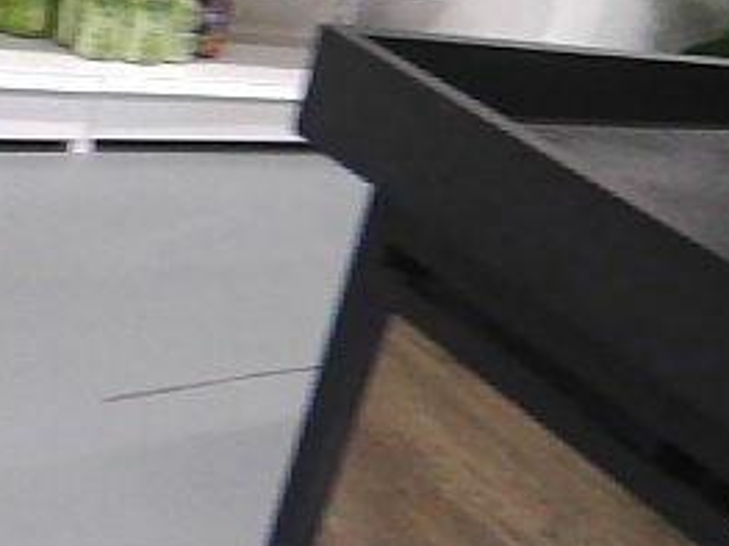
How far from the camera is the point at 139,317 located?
2240mm

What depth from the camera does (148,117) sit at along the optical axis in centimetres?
292.2

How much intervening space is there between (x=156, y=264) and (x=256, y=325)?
9.77 inches

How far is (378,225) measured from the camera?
3.957 feet

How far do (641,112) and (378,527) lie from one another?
0.535 meters

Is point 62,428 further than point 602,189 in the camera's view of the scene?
Yes

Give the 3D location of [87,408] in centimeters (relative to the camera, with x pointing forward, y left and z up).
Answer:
(193.6, 39.0, -19.3)

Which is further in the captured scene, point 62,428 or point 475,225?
point 62,428

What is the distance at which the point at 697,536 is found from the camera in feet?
3.192

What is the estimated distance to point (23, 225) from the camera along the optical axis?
8.042 ft

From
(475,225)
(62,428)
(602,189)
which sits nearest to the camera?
(602,189)

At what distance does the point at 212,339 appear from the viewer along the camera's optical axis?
87.77 inches

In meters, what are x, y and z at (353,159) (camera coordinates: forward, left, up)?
(1.139, 0.009, 0.094)

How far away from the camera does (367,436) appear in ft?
4.090

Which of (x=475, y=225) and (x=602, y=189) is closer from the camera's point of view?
(x=602, y=189)

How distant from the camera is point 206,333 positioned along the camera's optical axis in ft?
7.365

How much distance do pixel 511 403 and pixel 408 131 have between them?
0.235m

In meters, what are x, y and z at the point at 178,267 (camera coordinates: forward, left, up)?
(2.455, 0.331, 0.009)

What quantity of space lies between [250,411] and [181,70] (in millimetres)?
1171

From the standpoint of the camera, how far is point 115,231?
2.527 m

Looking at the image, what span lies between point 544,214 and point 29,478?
3.216 ft

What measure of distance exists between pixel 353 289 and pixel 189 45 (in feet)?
6.128

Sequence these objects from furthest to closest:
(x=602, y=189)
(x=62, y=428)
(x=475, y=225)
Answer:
(x=62, y=428) > (x=475, y=225) > (x=602, y=189)
